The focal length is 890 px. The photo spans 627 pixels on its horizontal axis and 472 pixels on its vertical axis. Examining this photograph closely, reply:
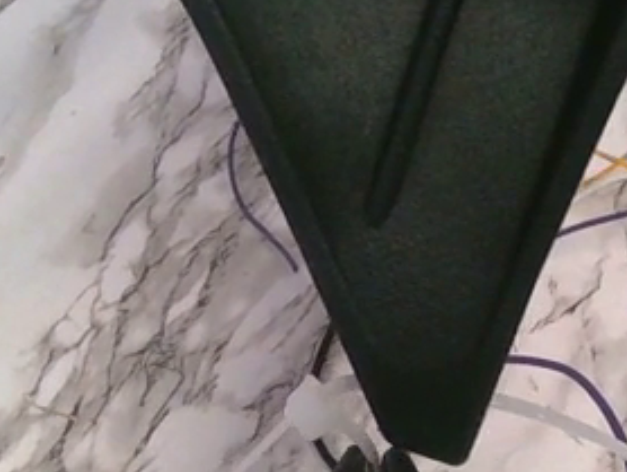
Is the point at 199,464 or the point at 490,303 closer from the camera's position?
the point at 490,303

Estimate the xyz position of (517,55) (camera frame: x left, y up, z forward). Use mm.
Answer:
(-26, 23, 115)

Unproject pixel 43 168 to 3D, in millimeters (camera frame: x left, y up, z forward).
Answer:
(101, 24, 350)

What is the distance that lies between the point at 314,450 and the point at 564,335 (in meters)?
0.077

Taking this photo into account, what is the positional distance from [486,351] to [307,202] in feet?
0.104

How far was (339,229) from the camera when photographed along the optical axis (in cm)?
12.1

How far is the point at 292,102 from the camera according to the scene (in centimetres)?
12.1

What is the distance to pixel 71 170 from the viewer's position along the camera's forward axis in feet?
1.130

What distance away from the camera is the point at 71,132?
1.174 ft

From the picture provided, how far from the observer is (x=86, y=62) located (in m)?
0.383

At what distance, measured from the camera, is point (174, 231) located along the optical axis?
0.310 meters

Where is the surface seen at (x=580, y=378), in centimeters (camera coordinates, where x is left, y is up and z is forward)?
(-7.3, -3.8, 23.3)

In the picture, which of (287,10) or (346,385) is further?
(346,385)

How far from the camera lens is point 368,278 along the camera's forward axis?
0.121 meters

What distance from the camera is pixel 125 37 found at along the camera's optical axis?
15.23 inches

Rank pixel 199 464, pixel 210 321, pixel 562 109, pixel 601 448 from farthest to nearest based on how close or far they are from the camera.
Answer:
pixel 210 321 → pixel 199 464 → pixel 601 448 → pixel 562 109

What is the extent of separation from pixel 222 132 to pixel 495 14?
227 millimetres

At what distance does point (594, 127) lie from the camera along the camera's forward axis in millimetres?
110

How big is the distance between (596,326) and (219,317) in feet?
0.379

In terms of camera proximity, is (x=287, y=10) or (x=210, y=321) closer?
(x=287, y=10)

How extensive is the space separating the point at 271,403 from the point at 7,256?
4.93 inches

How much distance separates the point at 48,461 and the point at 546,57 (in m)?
0.207

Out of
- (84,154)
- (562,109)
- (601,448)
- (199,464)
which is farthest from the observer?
(84,154)
